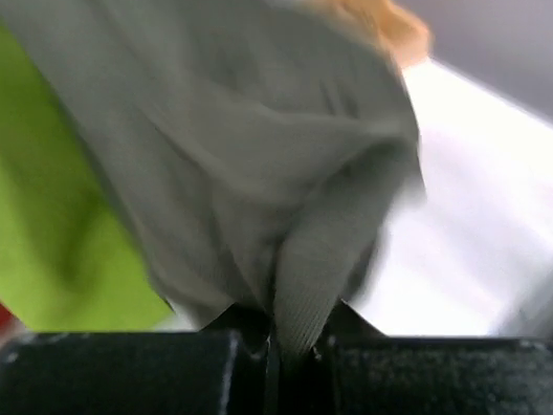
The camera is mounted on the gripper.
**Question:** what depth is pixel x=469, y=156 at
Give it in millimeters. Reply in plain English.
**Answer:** Pixel x=469, y=156 appears at a camera distance of 542 mm.

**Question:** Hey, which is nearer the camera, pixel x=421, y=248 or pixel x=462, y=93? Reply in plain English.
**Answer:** Comparing how far pixel x=421, y=248 and pixel x=462, y=93 are from the camera, the nearer is pixel x=421, y=248.

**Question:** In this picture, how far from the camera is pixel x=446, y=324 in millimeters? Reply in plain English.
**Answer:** The distance between the lens and pixel x=446, y=324 is 413 mm.

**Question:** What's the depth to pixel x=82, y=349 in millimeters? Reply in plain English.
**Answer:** Pixel x=82, y=349 lies at roughly 34 mm from the camera.

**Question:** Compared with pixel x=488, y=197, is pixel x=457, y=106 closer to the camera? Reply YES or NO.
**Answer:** NO.

